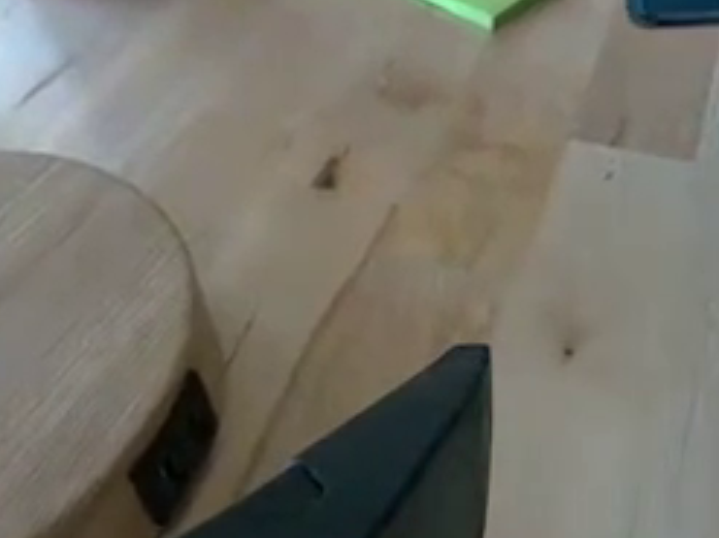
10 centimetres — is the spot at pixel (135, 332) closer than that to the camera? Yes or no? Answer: No.
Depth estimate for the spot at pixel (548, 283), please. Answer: 27 centimetres.
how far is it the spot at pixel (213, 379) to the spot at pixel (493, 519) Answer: 8 centimetres.
